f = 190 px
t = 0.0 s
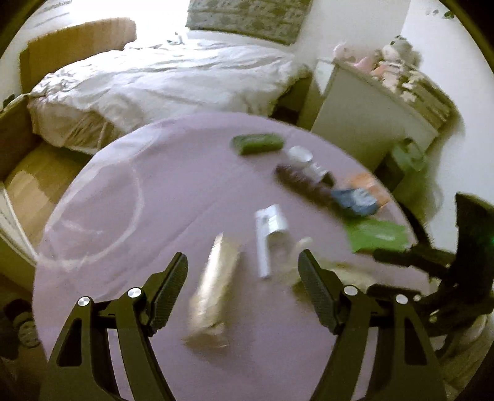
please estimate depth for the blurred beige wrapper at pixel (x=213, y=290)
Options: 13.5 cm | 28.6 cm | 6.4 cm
13.5 cm

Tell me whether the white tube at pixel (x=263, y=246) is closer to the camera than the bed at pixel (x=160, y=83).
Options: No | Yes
Yes

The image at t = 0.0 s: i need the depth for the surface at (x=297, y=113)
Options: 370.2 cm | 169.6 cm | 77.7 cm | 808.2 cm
169.6 cm

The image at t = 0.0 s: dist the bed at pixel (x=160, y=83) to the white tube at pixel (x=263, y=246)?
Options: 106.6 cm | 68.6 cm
68.6 cm

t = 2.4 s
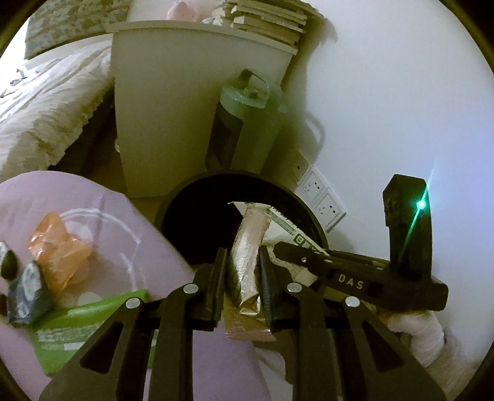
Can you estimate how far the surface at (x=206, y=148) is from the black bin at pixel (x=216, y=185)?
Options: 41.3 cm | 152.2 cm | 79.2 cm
41.3 cm

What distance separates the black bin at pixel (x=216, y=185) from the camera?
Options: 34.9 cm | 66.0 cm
34.9 cm

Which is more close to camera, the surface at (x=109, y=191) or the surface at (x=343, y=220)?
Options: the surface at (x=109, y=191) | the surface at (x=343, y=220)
the surface at (x=109, y=191)

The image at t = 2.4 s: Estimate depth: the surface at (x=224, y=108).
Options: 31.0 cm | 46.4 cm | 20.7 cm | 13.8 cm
46.4 cm

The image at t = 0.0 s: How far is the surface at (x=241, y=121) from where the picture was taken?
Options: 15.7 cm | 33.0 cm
33.0 cm

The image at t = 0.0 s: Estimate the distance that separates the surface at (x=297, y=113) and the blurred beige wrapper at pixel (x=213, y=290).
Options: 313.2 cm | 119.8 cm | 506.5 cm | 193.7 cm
193.7 cm

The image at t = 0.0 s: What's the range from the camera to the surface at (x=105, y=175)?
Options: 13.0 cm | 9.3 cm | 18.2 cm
18.2 cm

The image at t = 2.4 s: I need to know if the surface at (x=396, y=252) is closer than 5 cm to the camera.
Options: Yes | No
No

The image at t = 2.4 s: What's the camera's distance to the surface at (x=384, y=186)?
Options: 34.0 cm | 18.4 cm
34.0 cm

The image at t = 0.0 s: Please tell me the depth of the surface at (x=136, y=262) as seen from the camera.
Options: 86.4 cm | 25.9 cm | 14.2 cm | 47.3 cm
14.2 cm

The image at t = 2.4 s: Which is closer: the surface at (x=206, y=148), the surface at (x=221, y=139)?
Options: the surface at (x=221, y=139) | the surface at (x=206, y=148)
the surface at (x=221, y=139)

